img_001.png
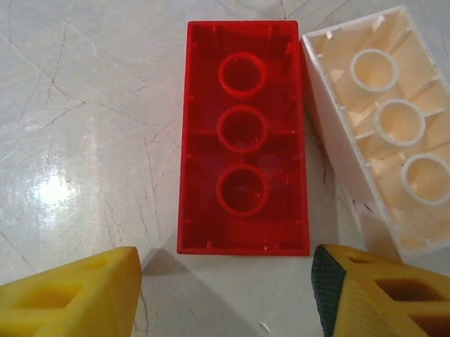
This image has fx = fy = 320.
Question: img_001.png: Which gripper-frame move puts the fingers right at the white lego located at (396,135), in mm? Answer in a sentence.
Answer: Relative to the jaws and in their own frame, the white lego located at (396,135) is 46 mm to the right, 37 mm up and 10 mm forward.

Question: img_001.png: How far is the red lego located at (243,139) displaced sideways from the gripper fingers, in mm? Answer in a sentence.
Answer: Compared with the fingertips, the red lego located at (243,139) sits off to the side by 4 mm to the right.

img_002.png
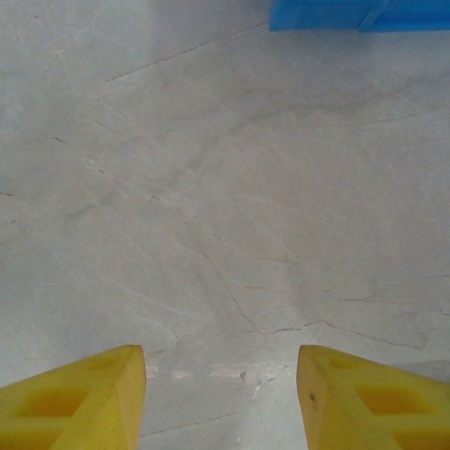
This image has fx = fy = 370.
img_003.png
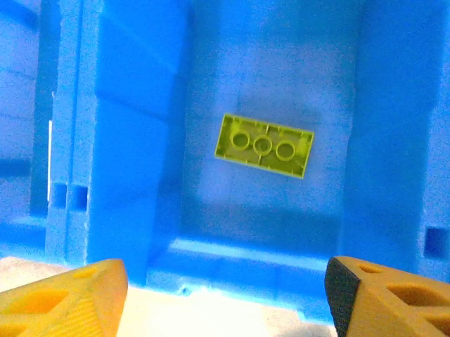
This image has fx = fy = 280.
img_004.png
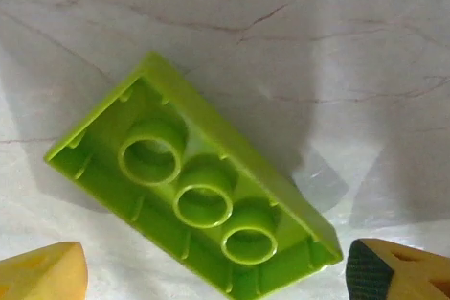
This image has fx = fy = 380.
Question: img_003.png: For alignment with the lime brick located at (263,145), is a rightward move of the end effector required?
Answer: yes

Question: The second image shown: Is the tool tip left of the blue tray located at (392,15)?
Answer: yes

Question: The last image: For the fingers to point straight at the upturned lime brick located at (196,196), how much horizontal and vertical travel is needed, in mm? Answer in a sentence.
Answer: In the wrist camera view, aligning the jaws with the upturned lime brick located at (196,196) takes a move of 5 mm to the left and 17 mm up.

